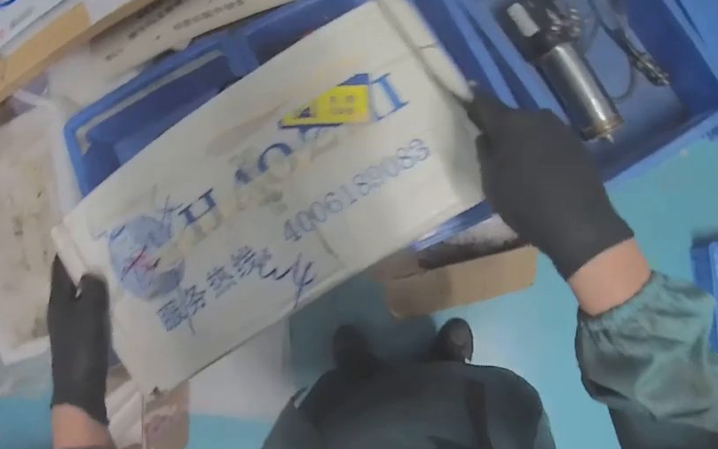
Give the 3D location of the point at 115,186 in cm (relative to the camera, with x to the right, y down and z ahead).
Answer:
(-21.7, -4.2, 45.9)

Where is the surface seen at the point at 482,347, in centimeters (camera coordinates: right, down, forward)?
(31.3, 30.4, 132.9)

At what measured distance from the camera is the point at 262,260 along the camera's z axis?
0.450 metres

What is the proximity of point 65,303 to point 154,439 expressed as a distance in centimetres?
94.6

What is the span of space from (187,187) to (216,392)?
1.080 m

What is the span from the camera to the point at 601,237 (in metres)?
0.312

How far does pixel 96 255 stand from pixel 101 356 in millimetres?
94

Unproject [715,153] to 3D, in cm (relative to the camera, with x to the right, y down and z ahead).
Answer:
(100.6, -26.2, 132.7)

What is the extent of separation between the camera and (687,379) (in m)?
0.287

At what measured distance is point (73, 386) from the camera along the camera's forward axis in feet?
1.318

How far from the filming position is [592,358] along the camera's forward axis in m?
0.317

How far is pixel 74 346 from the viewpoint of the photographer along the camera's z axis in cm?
41.7

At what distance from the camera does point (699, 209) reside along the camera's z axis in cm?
126.9

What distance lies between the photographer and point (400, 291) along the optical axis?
112.3 cm

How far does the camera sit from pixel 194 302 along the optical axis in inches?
17.88
